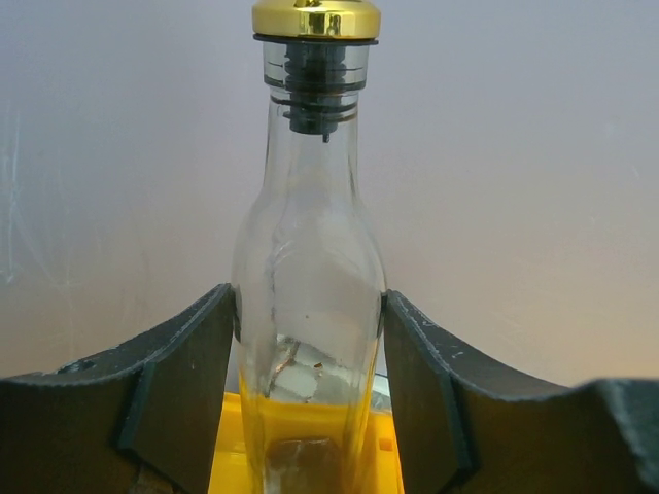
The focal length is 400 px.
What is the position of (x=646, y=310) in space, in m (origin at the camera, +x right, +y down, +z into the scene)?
(0.189, 0.036, 0.236)

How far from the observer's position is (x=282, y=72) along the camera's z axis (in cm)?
10.0

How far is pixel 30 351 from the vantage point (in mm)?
136

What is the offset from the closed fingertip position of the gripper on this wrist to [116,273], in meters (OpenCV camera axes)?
(-0.080, -0.008, 0.013)

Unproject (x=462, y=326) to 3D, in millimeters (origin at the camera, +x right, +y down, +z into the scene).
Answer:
(98, 56, 294)

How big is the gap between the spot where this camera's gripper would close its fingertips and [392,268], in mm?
146

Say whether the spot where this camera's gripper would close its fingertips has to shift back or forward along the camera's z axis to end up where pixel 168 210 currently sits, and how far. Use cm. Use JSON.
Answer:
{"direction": "forward", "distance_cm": 3.1}

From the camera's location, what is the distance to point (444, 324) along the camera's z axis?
29.8 cm

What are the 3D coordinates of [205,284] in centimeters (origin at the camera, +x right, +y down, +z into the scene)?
(-7.0, 2.0, 22.9)

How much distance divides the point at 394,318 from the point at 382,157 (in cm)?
14.6

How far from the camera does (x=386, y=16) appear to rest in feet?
0.674

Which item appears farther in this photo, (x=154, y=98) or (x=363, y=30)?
(x=154, y=98)

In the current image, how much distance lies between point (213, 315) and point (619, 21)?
0.207 metres

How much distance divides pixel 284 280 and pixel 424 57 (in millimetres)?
153

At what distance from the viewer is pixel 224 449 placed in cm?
25.9

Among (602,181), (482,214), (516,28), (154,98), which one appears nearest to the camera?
(154,98)

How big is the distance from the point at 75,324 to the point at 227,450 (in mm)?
153

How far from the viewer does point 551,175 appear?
218 millimetres

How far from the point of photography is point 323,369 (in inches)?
5.47

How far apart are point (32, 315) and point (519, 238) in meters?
0.243

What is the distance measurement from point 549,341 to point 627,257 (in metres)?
0.078

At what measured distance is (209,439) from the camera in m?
0.113

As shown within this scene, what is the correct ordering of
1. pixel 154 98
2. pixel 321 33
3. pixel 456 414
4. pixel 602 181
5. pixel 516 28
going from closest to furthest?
pixel 456 414, pixel 321 33, pixel 154 98, pixel 516 28, pixel 602 181

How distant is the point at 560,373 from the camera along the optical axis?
28.4 centimetres

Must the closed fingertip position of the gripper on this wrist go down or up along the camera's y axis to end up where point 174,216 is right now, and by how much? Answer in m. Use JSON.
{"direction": "up", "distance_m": 0.033}

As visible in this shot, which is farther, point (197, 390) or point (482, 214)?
point (482, 214)

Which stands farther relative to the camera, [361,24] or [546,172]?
[546,172]
